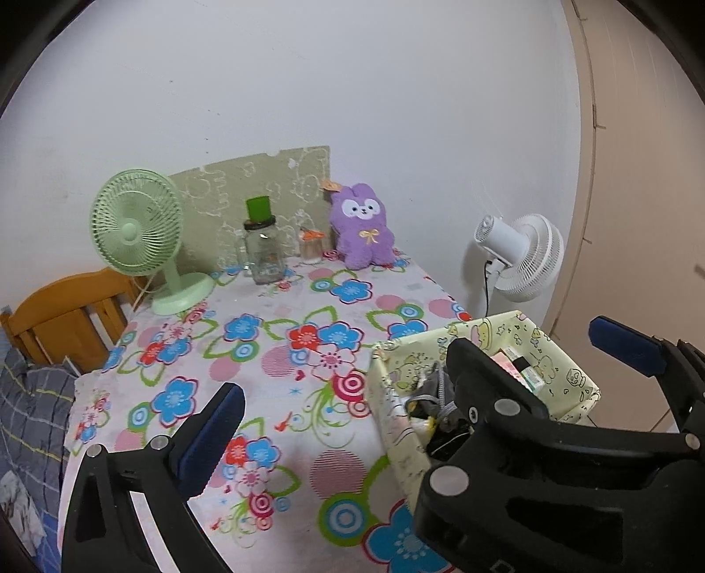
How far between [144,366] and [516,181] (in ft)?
3.825

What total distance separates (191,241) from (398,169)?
0.588 m

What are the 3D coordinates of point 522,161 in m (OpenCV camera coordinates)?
(0.596, -0.521, 0.728)

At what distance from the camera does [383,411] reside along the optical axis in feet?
0.722

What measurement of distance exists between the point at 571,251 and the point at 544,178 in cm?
37.0

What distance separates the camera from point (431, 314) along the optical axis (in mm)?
463

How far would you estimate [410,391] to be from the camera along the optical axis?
29.0 centimetres

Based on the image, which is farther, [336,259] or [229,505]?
[336,259]

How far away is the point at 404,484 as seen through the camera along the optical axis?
18.6 centimetres

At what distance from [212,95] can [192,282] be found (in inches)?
18.52

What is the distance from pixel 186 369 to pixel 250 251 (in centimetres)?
28.3

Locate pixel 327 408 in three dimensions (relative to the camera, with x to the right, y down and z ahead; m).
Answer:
(-0.034, 0.121, 0.312)

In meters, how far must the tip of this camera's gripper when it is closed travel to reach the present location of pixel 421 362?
0.160

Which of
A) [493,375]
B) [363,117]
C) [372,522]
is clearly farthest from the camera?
[363,117]

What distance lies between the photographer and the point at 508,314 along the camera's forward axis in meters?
0.287

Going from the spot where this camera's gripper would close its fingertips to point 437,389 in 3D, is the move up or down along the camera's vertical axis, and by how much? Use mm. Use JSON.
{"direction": "down", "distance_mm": 36}

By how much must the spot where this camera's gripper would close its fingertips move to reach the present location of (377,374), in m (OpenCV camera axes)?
(0.020, 0.023, 0.100)

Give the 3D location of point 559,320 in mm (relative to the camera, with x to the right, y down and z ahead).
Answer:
(1014, 62, 1071)

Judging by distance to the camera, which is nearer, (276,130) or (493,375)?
(493,375)

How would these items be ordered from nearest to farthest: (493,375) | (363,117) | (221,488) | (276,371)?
(493,375) → (221,488) → (276,371) → (363,117)

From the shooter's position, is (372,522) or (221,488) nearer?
(372,522)

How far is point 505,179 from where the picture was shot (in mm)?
754

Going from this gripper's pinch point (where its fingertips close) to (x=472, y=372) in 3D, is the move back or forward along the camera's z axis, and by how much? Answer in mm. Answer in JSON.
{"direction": "back", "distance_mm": 46}

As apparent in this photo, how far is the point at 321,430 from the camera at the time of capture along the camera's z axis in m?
0.286

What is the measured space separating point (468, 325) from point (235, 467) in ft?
0.983

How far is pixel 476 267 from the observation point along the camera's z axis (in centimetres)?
92.0

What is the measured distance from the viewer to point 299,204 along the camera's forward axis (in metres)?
0.651
